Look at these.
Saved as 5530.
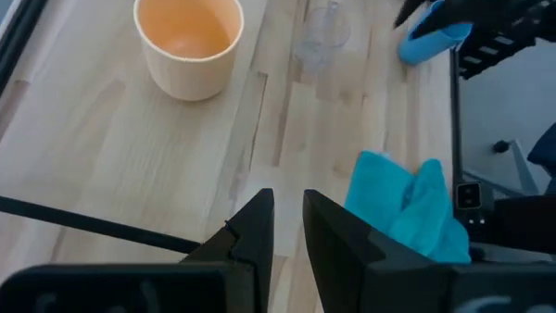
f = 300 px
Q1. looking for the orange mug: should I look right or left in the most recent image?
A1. left

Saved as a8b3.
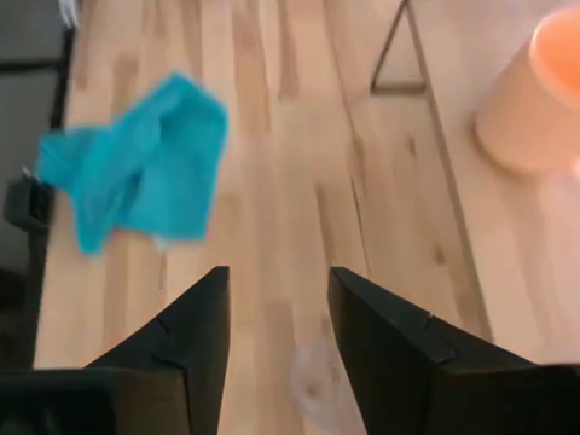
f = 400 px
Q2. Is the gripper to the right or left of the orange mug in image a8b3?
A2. left

